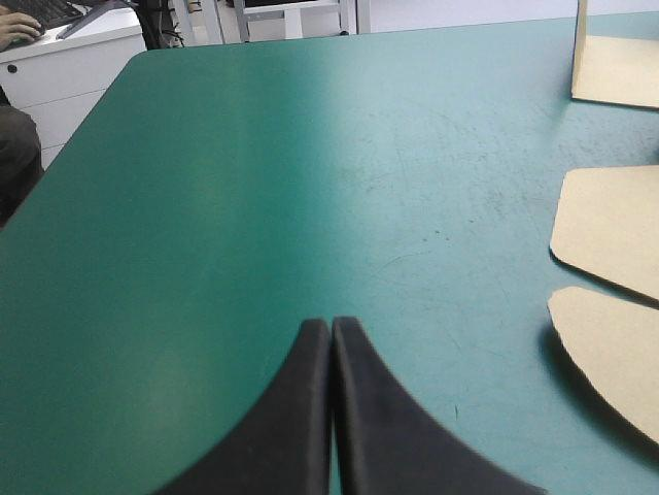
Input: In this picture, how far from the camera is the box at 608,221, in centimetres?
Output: Estimated at 38.6 cm.
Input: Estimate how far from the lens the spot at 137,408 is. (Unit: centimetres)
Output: Approximately 29.7 cm.
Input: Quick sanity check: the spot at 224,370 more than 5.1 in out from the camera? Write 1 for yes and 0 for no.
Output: 1
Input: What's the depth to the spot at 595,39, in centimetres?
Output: It's about 63.9 cm away.
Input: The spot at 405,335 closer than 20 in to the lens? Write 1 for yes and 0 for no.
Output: 1
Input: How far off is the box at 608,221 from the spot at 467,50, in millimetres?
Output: Best guess: 341 mm.
